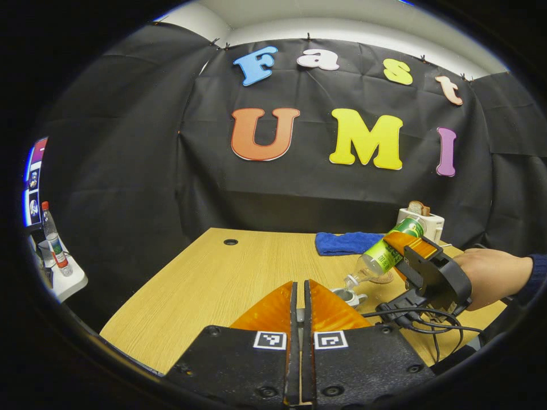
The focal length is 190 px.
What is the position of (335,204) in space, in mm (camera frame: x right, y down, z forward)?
(250, -4, 701)

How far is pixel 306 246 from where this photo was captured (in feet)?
2.000

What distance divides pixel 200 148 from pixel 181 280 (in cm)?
64.3

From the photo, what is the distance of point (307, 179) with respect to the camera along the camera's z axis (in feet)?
2.340

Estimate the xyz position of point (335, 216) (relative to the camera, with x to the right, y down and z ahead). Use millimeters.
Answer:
(254, 53, 713)

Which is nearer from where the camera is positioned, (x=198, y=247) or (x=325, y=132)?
(x=198, y=247)

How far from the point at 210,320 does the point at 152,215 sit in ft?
1.987

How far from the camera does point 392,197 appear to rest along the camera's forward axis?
657 millimetres

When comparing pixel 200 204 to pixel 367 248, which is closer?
pixel 367 248

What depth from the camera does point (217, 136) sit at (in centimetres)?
75.1

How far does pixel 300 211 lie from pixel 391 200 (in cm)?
40.4

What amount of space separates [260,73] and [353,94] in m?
0.497

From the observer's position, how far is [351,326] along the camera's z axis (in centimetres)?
5.9

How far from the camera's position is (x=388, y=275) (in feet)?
1.247

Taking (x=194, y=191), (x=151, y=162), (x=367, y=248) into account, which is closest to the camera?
(x=367, y=248)

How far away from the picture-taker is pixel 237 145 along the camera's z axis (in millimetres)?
748

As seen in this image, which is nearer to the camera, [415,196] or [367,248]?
[367,248]

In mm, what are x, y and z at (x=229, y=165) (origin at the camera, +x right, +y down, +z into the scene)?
(-193, -194, 755)

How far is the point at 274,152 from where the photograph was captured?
73.0 centimetres

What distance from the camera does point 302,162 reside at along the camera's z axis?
2.345 feet

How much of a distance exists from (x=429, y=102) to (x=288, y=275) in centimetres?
116.5

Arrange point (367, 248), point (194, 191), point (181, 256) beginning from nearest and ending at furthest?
point (181, 256) → point (367, 248) → point (194, 191)

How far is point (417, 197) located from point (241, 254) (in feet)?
2.604
